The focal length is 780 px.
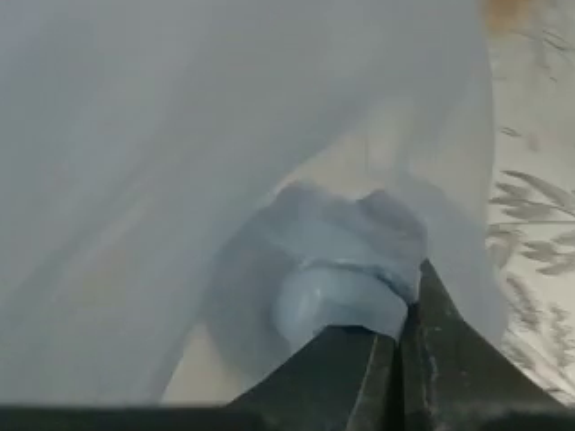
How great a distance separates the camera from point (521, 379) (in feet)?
0.273

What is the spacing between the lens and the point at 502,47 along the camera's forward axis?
242 millimetres

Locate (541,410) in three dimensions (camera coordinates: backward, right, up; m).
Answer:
(-0.033, 0.011, -0.008)

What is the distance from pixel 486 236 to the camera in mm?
260

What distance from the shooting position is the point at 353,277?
0.414ft

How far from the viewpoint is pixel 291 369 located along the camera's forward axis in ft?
0.302

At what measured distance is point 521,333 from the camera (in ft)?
0.865

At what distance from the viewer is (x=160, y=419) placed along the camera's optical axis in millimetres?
35

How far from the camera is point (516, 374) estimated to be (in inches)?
3.31

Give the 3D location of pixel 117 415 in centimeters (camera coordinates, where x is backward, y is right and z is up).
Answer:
(-3.5, -0.7, -0.9)

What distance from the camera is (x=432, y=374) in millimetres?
86
